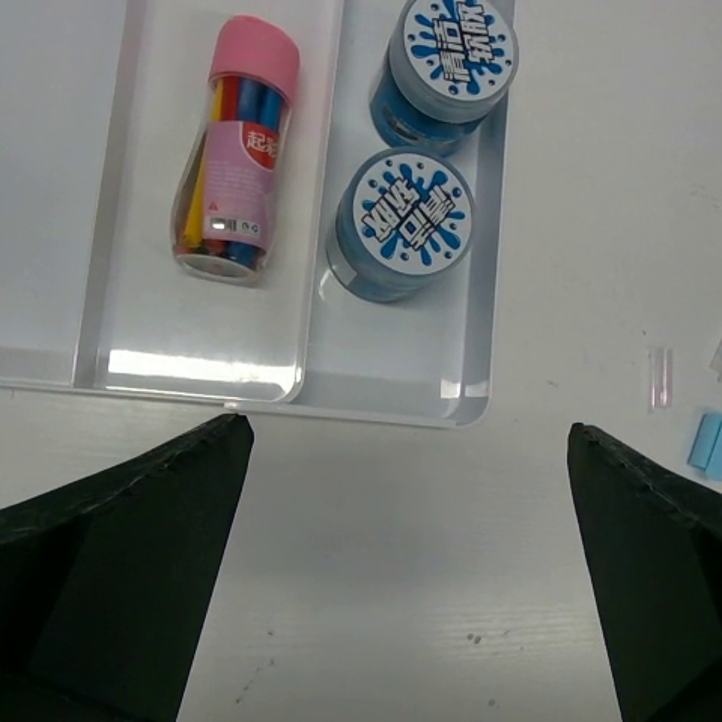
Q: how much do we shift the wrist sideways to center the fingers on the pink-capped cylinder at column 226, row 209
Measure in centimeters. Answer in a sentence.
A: I need to move sideways to line up with the pink-capped cylinder at column 226, row 209, and the move is 9.0 cm left.
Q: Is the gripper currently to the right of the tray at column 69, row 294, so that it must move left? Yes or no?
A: Yes.
